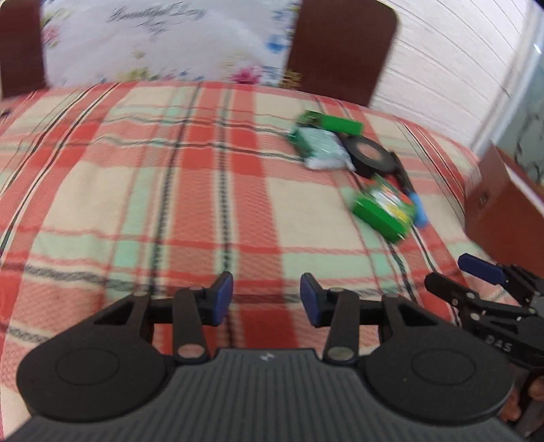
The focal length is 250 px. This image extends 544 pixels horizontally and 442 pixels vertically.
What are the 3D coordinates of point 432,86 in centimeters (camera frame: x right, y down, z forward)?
(41.7, -33.2, 46.8)

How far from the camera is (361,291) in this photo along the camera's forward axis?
18.1 cm

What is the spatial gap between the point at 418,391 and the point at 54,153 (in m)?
0.335

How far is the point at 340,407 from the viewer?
4.2cm

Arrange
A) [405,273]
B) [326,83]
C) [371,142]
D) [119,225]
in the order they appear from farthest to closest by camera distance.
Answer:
1. [326,83]
2. [371,142]
3. [405,273]
4. [119,225]

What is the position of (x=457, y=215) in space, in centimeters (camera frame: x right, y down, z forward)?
(27.9, -0.6, 29.3)

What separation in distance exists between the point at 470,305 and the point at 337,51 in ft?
1.503

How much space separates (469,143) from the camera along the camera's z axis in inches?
24.15

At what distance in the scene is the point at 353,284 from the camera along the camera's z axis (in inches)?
7.23

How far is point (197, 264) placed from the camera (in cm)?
16.7

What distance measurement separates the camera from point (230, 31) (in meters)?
0.342

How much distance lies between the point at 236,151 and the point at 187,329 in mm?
218

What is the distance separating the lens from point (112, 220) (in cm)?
17.2

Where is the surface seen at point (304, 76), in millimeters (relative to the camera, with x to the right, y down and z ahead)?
(75, -272, 425)

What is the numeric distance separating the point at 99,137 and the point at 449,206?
18.41 inches

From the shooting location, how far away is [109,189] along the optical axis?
0.191 metres

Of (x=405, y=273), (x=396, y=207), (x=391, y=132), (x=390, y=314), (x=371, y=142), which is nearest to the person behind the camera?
(x=390, y=314)

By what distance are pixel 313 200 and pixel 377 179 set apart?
0.274ft

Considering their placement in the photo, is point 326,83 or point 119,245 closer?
point 119,245

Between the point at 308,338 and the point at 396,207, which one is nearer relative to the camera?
the point at 308,338

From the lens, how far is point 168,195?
0.201m

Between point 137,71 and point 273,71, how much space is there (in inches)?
9.95

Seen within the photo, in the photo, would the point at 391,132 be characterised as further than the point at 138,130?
Yes
